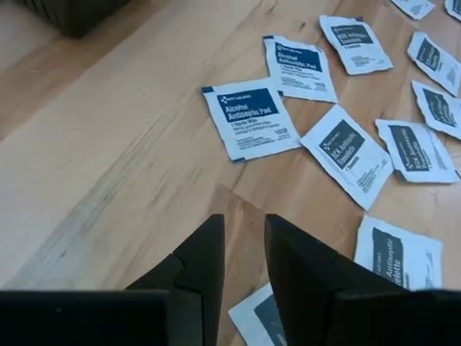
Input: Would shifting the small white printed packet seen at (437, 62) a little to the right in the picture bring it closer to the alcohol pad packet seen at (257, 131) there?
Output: no
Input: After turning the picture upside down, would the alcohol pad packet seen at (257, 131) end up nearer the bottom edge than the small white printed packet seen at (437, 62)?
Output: no
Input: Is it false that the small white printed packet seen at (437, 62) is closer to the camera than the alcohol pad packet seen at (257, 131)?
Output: yes
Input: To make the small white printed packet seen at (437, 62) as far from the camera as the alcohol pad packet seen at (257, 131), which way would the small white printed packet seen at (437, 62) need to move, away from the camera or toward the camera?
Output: toward the camera
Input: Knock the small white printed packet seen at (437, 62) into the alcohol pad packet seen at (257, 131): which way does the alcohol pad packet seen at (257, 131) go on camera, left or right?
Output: left
